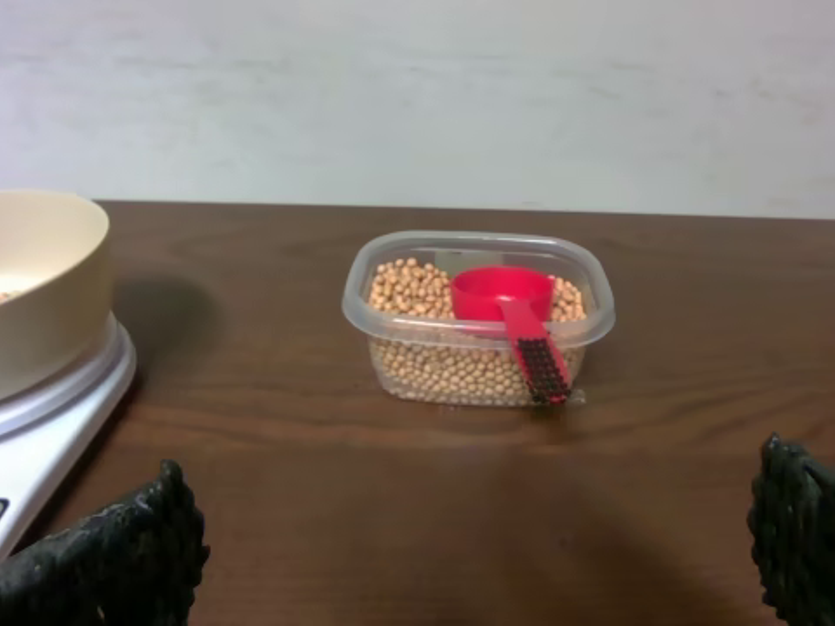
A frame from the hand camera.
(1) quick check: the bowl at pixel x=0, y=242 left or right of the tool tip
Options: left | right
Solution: left
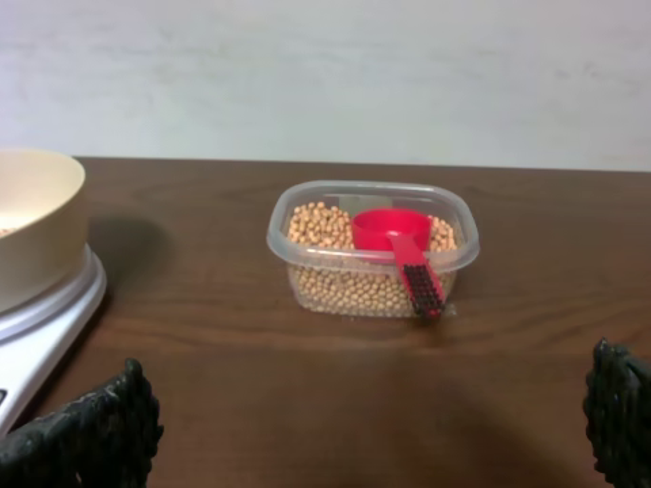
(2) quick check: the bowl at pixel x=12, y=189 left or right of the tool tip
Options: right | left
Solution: left
